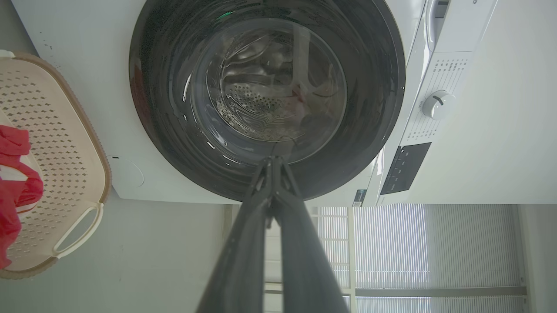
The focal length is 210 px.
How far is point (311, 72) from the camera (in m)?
0.425
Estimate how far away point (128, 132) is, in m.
0.487
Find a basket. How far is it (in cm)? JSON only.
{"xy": [61, 143], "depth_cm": 40.7}
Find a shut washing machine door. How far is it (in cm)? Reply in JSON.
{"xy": [165, 87], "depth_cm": 39.4}
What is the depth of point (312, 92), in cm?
44.8
